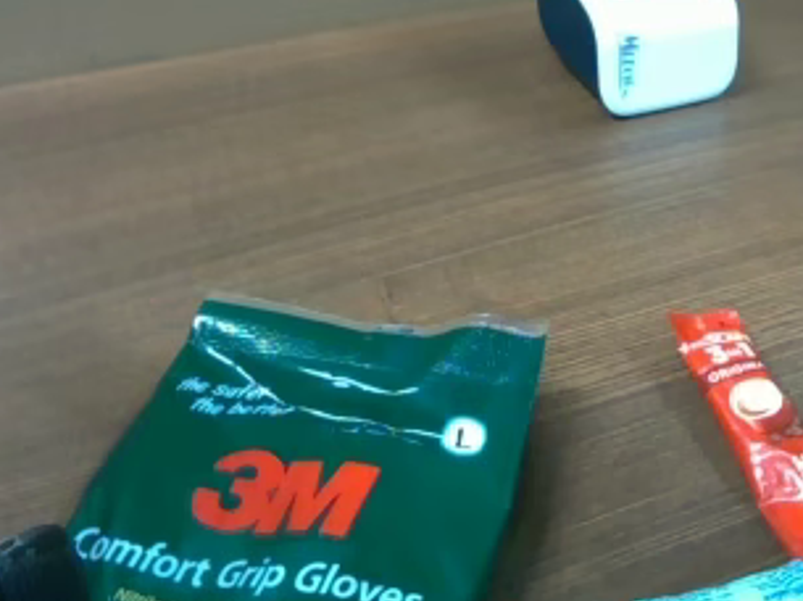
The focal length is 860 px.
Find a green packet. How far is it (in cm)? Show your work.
Position in the image: (285, 528)
Edges: (75, 514), (496, 543)
Size in pixels = √((496 − 75)² + (543 − 514)²) = 422 px
Real size ≈ 13.2 cm
Distance from the camera = focal length × real size ÷ size in pixels = 860 × 13.2 ÷ 422 = 26.9 cm
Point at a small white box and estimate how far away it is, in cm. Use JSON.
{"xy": [638, 3], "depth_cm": 46.2}
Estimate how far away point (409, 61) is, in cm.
54.8
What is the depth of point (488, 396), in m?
0.287
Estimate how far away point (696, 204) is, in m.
0.418
